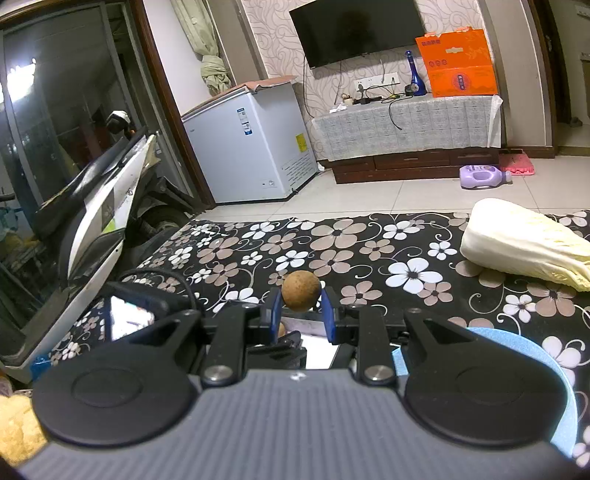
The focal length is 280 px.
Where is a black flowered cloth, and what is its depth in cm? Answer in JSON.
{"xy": [379, 260], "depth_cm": 39.2}
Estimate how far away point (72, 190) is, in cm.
87.6
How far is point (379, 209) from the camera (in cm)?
147.4
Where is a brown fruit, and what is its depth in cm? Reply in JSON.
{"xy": [302, 287], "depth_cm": 13.1}
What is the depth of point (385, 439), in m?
0.036
